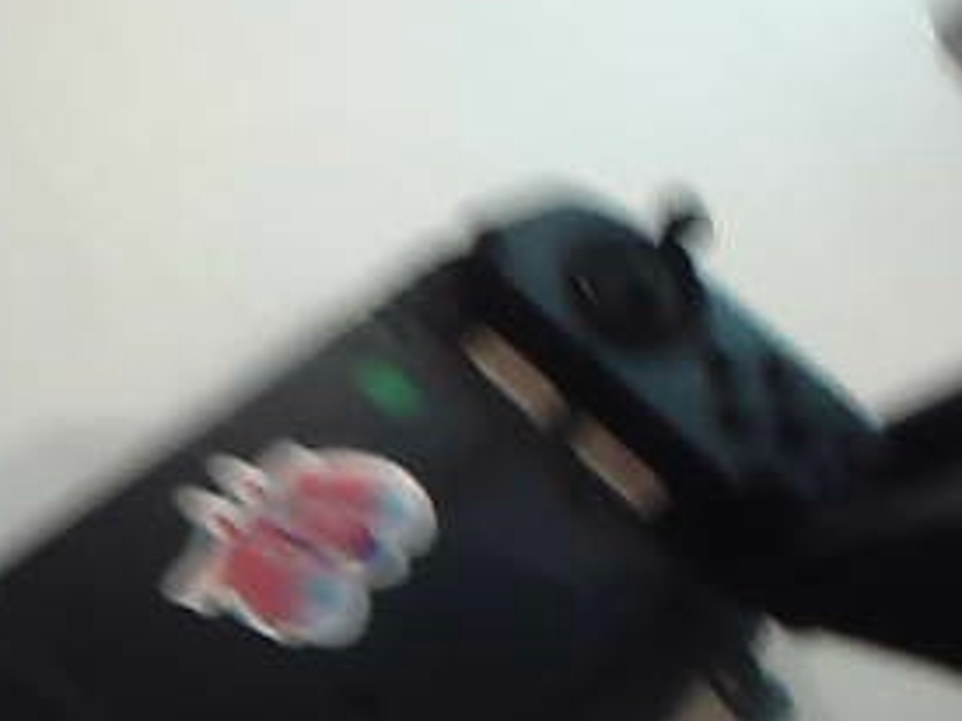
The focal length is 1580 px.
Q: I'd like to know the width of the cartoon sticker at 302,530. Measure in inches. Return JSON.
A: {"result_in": 1.5}
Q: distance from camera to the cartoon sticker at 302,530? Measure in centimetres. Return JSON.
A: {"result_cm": 26.5}
